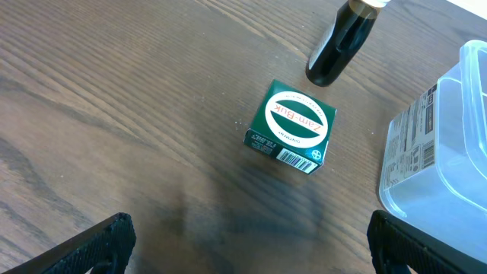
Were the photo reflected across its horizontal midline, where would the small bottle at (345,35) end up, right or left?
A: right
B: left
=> A: right
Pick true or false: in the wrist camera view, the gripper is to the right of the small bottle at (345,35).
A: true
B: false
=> B: false
